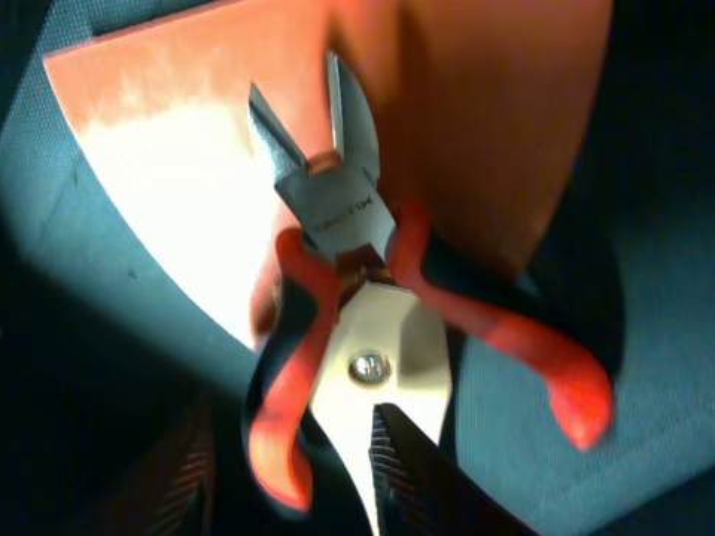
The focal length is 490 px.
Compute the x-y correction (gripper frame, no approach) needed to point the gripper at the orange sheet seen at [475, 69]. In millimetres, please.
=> right 32 mm, up 68 mm
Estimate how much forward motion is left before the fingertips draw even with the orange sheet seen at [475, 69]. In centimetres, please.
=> 1.7 cm
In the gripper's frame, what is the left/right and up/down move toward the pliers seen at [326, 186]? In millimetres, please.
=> right 7 mm, up 47 mm
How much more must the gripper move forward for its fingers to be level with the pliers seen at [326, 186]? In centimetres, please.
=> 1.6 cm
